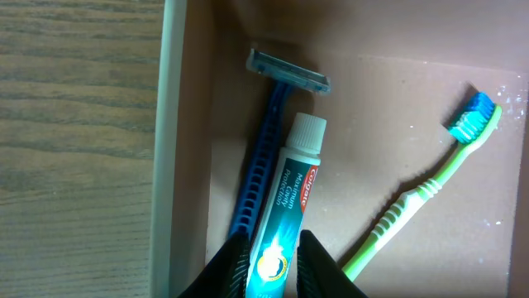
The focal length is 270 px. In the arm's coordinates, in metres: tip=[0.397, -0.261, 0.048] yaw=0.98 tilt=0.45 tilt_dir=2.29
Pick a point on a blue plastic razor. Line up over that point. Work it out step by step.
Blue plastic razor: pixel (291, 75)
Spot straight below the gripper: (255, 215)
Error right in the picture ~ 0.018 m
Error up in the picture ~ 0.070 m
Picture right, in the arm's axes = (cos(yaw), sin(yaw)) = (cos(0.98), sin(0.98)) = (0.557, 0.830)
Picture up, in the arm's axes = (-sin(yaw), cos(yaw)) = (-0.830, 0.557)
Move = error right * picture right + error up * picture up = 0.018 * (0.557, 0.830) + 0.070 * (-0.830, 0.557) = (-0.048, 0.054) m
Target = tip + move = (0.397, -0.261) + (-0.048, 0.054) = (0.349, -0.207) m
Distance to move = sqrt((-0.048)**2 + 0.054**2) = 0.072 m
Lined up already (within 0.02 m)? 0.072 >= 0.02, so no
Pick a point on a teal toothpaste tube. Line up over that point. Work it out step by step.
Teal toothpaste tube: pixel (298, 161)
Spot straight below the gripper: (255, 215)
Error right in the picture ~ 0.020 m
Error up in the picture ~ 0.028 m
Picture right, in the arm's axes = (cos(yaw), sin(yaw)) = (cos(0.98), sin(0.98)) = (0.557, 0.830)
Picture up, in the arm's axes = (-sin(yaw), cos(yaw)) = (-0.830, 0.557)
Move = error right * picture right + error up * picture up = 0.020 * (0.557, 0.830) + 0.028 * (-0.830, 0.557) = (-0.012, 0.032) m
Target = tip + move = (0.397, -0.261) + (-0.012, 0.032) = (0.385, -0.229) m
Distance to move = sqrt((-0.012)**2 + 0.032**2) = 0.034 m
Lined up already (within 0.02 m)? 0.034 >= 0.02, so no
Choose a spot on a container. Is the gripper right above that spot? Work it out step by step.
Container: pixel (408, 54)
Spot straight below the gripper: (255, 215)
Error right in the picture ~ 0.086 m
Error up in the picture ~ 0.087 m
Picture right, in the arm's axes = (cos(yaw), sin(yaw)) = (cos(0.98), sin(0.98)) = (0.557, 0.830)
Picture up, in the arm's axes = (-sin(yaw), cos(yaw)) = (-0.830, 0.557)
Move = error right * picture right + error up * picture up = 0.086 * (0.557, 0.830) + 0.087 * (-0.830, 0.557) = (-0.024, 0.120) m
Target = tip + move = (0.397, -0.261) + (-0.024, 0.120) = (0.373, -0.141) m
Distance to move = sqrt((-0.024)**2 + 0.120**2) = 0.122 m
Lined up (within 0.02 m)? 0.122 >= 0.02, so no
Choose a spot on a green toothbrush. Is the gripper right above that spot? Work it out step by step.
Green toothbrush: pixel (471, 128)
Spot straight below the gripper: (255, 215)
Error right in the picture ~ 0.125 m
Error up in the picture ~ 0.045 m
Picture right, in the arm's axes = (cos(yaw), sin(yaw)) = (cos(0.98), sin(0.98)) = (0.557, 0.830)
Picture up, in the arm's axes = (-sin(yaw), cos(yaw)) = (-0.830, 0.557)
Move = error right * picture right + error up * picture up = 0.125 * (0.557, 0.830) + 0.045 * (-0.830, 0.557) = (0.032, 0.129) m
Target = tip + move = (0.397, -0.261) + (0.032, 0.129) = (0.429, -0.132) m
Distance to move = sqrt(0.032**2 + 0.129**2) = 0.133 m
Lined up (within 0.02 m)? 0.133 >= 0.02, so no
